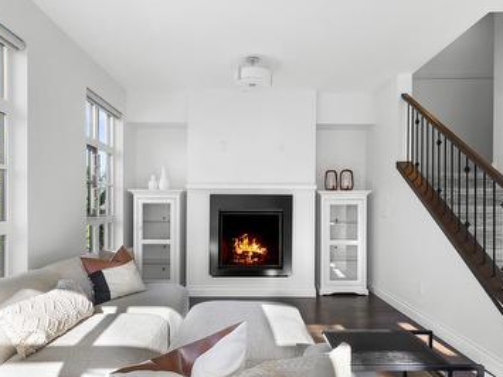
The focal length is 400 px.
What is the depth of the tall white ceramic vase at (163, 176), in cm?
532.8
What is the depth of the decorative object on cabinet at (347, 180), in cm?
571.1
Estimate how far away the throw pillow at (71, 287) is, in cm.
255.3
